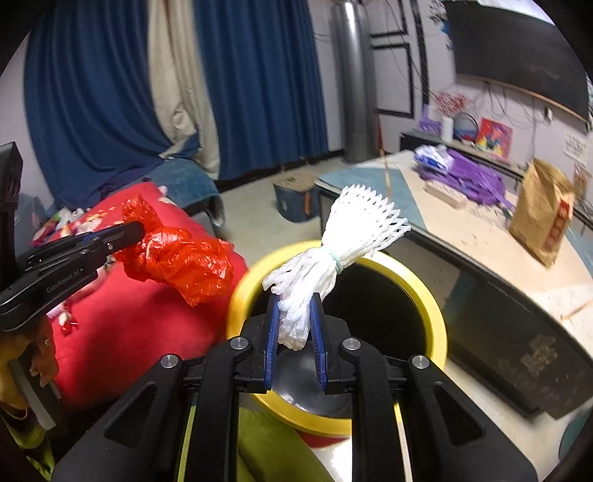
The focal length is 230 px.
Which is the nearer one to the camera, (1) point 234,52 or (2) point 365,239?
(2) point 365,239

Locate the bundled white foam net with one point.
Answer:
(333, 259)

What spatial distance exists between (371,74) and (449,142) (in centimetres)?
102.2

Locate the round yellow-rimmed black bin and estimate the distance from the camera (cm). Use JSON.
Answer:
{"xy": [418, 292], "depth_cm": 28.3}

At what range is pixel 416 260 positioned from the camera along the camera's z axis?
1.920 ft

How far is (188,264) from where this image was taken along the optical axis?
147 mm

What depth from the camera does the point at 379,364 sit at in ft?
0.215

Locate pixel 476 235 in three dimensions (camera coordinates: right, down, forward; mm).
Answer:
(487, -21, 466)

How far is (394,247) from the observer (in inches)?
25.45

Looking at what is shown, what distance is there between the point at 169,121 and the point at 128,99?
432 millimetres

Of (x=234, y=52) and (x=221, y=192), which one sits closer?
(x=234, y=52)

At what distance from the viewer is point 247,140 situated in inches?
71.18

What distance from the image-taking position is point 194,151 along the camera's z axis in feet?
4.803

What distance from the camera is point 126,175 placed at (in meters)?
1.264

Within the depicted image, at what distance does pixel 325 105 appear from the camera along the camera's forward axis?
200.8 centimetres

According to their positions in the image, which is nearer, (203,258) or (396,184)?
(203,258)

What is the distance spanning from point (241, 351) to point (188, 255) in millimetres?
101

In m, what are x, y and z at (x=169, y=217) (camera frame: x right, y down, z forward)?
(-0.243, -0.051, 0.394)

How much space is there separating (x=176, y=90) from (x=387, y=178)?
5.173 feet
